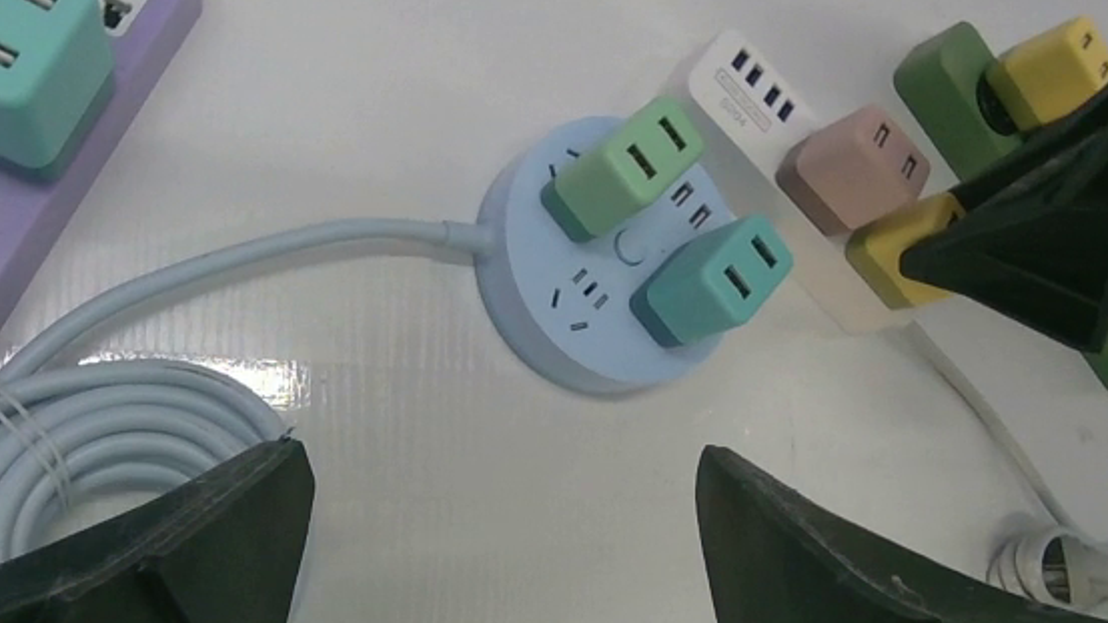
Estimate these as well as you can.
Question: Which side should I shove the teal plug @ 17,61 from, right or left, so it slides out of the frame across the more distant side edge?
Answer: left

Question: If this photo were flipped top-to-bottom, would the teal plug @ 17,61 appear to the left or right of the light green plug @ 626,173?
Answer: left

